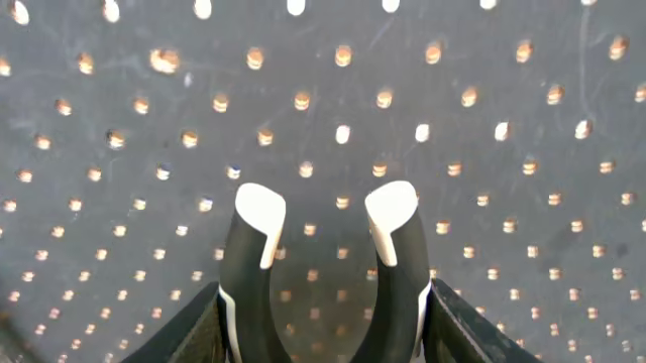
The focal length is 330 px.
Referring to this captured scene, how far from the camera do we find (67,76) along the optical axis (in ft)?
0.373

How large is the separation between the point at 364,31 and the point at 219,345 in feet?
0.327

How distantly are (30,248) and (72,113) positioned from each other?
0.072 m

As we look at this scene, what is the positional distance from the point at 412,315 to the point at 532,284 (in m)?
0.097

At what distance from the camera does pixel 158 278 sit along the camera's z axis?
0.498ft

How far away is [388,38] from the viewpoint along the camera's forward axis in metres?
0.100

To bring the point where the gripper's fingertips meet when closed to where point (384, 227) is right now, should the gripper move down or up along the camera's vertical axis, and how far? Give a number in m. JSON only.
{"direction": "up", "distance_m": 0.025}

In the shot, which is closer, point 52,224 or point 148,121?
point 148,121

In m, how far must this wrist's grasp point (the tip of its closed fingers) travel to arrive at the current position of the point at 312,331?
0.081

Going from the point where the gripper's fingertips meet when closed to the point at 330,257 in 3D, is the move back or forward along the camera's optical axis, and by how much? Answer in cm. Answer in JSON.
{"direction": "forward", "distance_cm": 4.7}

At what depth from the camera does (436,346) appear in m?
0.088

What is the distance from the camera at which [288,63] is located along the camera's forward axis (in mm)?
105

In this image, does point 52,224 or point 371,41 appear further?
point 52,224

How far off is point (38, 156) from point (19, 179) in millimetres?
15

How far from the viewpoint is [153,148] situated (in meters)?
0.124

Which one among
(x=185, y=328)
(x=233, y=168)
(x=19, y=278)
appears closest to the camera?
(x=185, y=328)

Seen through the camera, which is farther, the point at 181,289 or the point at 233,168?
the point at 181,289

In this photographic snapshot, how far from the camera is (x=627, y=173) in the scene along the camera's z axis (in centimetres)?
11.9

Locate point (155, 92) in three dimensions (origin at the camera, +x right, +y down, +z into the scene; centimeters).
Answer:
(-5.6, -3.2, 11.5)

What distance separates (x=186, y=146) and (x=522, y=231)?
0.137 meters

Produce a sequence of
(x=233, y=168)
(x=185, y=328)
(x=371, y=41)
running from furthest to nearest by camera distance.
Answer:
(x=233, y=168), (x=371, y=41), (x=185, y=328)

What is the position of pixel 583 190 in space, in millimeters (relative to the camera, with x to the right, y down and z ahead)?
(102, 3, 123)

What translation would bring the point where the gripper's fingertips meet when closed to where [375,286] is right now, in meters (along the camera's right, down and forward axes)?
(0.027, 0.012, 0.054)

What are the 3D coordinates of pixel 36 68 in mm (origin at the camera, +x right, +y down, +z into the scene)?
(-97, -40, 113)

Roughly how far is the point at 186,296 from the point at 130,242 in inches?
1.46

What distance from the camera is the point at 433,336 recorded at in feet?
0.293

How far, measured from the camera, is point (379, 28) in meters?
0.099
